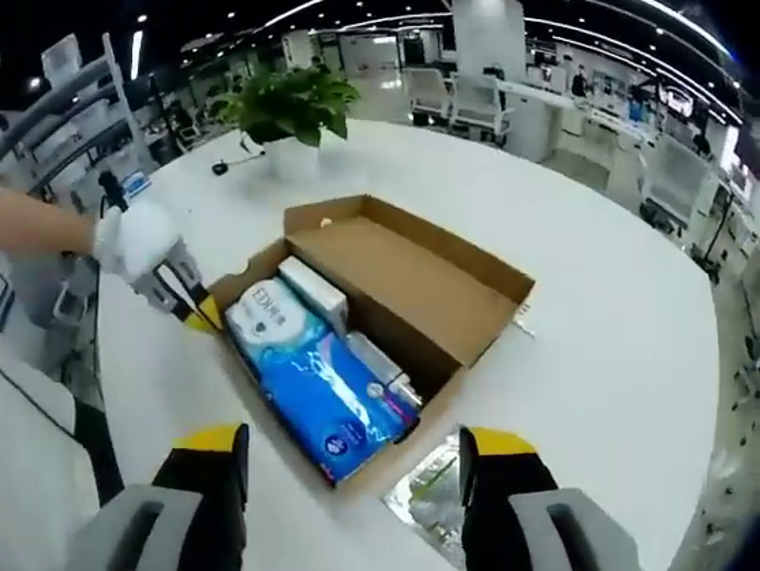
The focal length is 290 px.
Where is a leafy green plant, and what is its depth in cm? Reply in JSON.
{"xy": [298, 103], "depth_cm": 54.0}
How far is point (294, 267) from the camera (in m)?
0.374
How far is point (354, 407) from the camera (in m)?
0.244
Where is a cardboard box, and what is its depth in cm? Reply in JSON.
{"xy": [434, 298], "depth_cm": 29.9}
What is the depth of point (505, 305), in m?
0.306
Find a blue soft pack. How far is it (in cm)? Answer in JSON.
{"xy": [343, 417], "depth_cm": 24.0}
